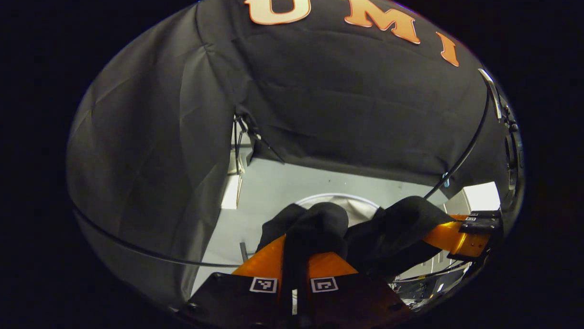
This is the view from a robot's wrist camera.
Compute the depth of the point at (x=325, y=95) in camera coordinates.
Looks like 28.3 inches.
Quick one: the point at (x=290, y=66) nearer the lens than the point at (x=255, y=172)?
Yes
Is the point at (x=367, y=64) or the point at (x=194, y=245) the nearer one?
The closer one is the point at (x=367, y=64).
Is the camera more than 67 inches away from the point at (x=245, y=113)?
No
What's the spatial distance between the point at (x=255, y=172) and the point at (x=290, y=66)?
My estimate is 35.5 inches.
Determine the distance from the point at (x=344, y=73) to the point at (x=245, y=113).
25.2 inches
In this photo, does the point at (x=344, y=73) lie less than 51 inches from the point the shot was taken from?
Yes
